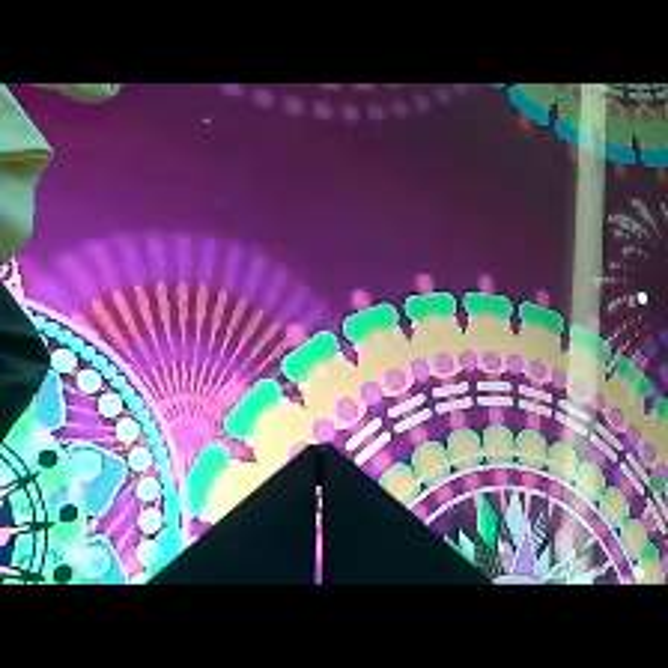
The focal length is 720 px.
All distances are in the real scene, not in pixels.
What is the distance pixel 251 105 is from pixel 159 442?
283 millimetres

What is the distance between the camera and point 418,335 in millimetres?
592

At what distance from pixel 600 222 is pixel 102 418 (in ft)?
1.66

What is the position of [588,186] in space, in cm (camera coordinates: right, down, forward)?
(27.3, -15.8, 70.6)

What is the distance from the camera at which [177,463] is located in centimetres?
49.6

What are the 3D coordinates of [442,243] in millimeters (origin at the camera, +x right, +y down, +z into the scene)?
(114, -90, 623)

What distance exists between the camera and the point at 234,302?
21.22 inches

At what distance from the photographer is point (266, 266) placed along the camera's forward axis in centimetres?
55.6

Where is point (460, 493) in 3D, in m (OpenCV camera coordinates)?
(0.119, 0.118, 0.574)

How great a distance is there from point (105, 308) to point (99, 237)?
0.175 ft

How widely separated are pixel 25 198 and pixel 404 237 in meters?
0.31

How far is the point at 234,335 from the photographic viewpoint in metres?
0.53

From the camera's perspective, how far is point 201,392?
0.51m

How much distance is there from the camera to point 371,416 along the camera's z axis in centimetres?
56.0

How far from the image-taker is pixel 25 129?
1.446 feet

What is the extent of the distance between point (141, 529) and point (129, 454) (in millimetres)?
50

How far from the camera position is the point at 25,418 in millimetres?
466

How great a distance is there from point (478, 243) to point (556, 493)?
0.23 meters
